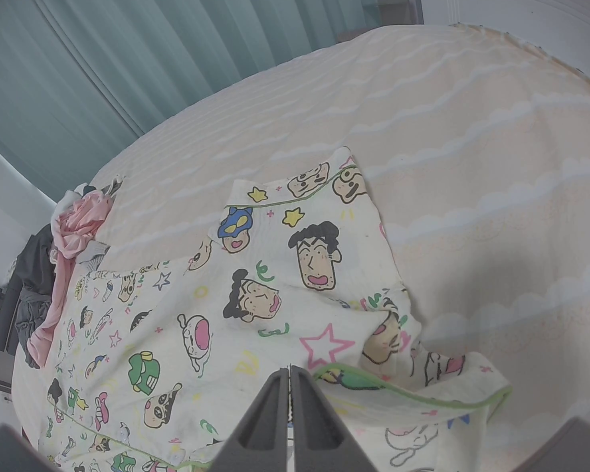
Question: How far away from the viewer does the spot at (x=458, y=370) sit? A rough figure will do. Reply in plain English.
Answer: 78mm, roughly.

Question: Report the depth value at the spot at (x=178, y=305). A rough figure will do. Reply in plain English.
Answer: It's 171mm away.

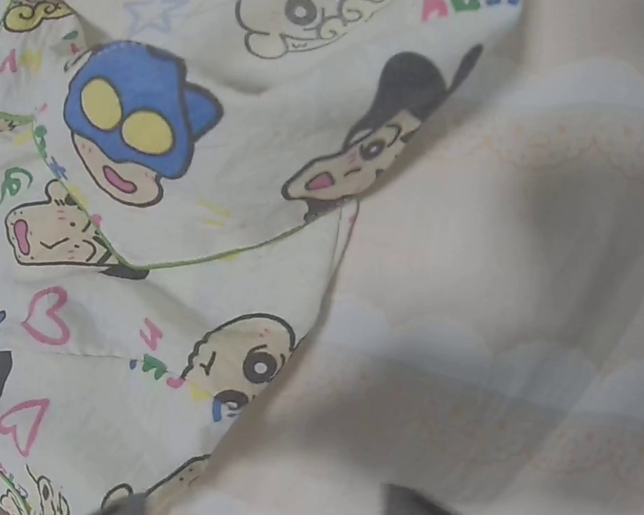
Question: How far away from the viewer does the spot at (x=476, y=492) sit? A rough figure will do. Reply in plain English.
Answer: 91mm, roughly.

Question: Report the depth value at the spot at (x=374, y=482). A rough figure will do. Reply in plain English.
Answer: It's 97mm away.

